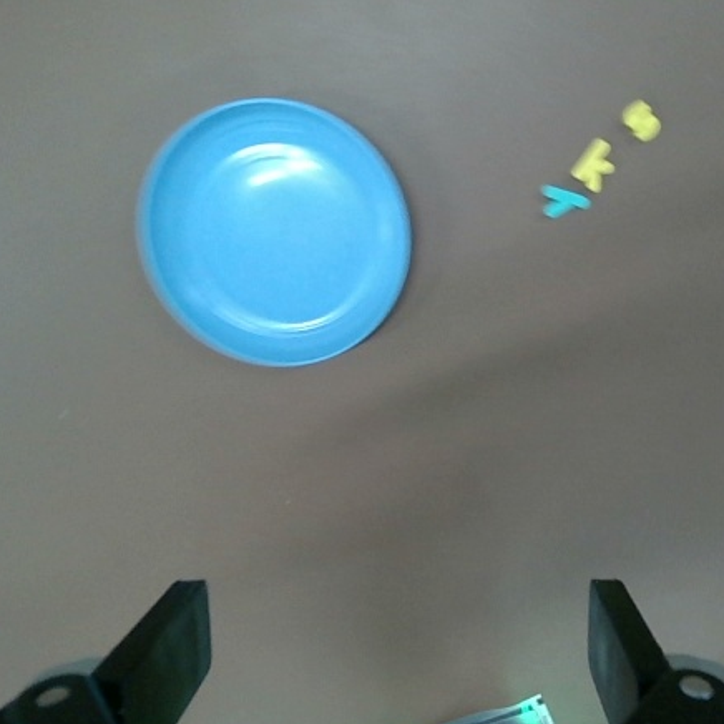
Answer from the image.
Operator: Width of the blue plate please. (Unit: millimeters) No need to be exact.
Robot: 200
